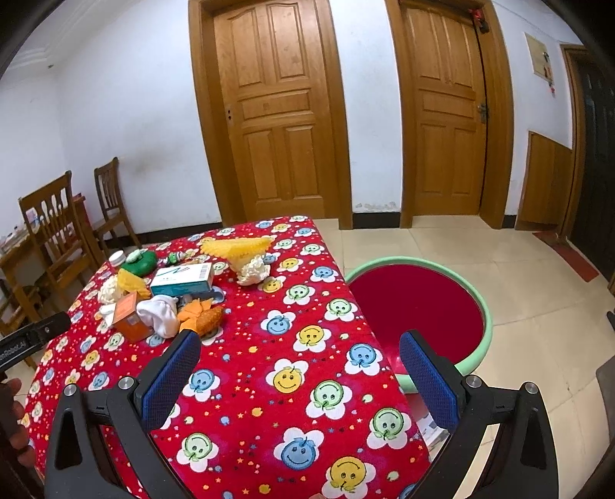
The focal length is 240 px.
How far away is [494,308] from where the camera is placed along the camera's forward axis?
86.6 cm

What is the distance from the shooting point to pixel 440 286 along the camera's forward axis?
0.36 meters

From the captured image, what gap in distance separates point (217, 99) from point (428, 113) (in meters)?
1.53

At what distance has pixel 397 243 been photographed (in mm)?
1448

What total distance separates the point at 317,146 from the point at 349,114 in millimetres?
375

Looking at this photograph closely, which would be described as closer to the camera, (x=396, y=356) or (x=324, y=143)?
(x=396, y=356)

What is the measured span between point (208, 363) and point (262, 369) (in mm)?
60

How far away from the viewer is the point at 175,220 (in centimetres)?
179.9

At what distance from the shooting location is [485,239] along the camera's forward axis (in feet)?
4.50

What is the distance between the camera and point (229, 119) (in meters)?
1.50

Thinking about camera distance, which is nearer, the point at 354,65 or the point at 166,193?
the point at 354,65

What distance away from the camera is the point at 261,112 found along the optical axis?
1460 millimetres

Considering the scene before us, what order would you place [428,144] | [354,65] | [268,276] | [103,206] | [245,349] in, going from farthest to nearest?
1. [103,206]
2. [428,144]
3. [354,65]
4. [268,276]
5. [245,349]

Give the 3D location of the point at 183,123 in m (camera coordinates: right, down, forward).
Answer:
(-0.850, -1.002, 1.338)

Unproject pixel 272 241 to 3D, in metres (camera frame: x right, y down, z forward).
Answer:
(-0.055, -0.039, 0.441)

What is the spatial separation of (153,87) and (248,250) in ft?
6.17

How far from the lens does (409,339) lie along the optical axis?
0.10m
